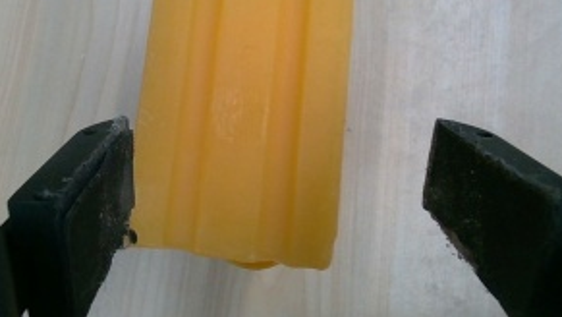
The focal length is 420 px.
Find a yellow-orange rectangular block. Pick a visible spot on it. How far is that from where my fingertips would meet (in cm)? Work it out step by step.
Where the fingertips would meet: at (279, 146), depth ≈ 11.4 cm
Yellow-orange rectangular block: at (242, 109), depth ≈ 13.9 cm
Ahead = object depth - fingertip depth = 13.9 - 11.4 = 2.5 cm
Right of the fingertips ≈ -1.0 cm
Down from the fingertips ≈ -1.0 cm
Distance = √(ahead² + right² + down²) = √(2.5² + (-1.0)² + (-1.0)²) = 2.9 cm
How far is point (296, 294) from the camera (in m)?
0.212
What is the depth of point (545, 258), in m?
0.066
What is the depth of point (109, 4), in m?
0.244
